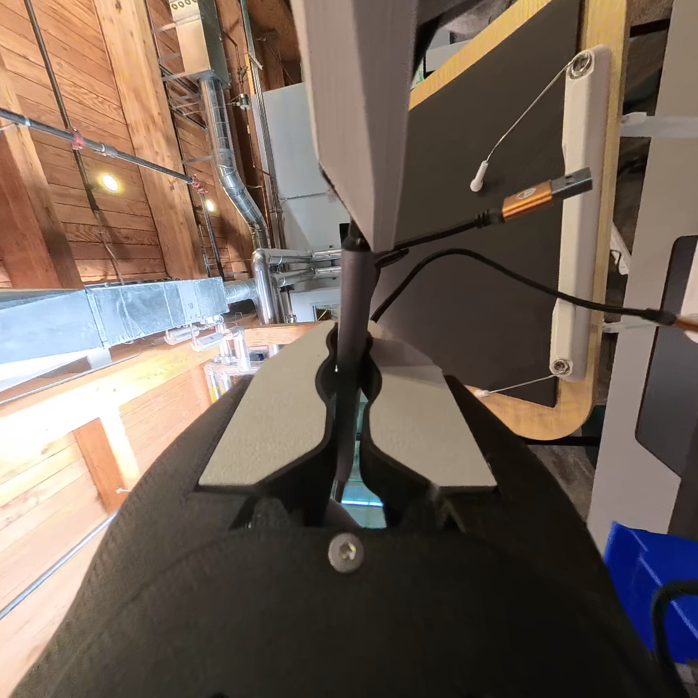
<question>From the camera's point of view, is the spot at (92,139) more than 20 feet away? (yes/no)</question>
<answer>no</answer>
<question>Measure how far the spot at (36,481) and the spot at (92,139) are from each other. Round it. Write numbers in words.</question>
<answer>nine feet</answer>
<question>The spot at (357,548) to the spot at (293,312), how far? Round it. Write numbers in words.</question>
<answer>fourteen feet</answer>
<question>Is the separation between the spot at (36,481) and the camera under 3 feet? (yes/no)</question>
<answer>no</answer>
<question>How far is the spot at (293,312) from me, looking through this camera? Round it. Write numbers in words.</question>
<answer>fourteen feet</answer>
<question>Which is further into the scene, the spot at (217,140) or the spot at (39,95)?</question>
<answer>the spot at (217,140)</answer>
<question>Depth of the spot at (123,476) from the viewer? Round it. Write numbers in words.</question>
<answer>seven feet</answer>
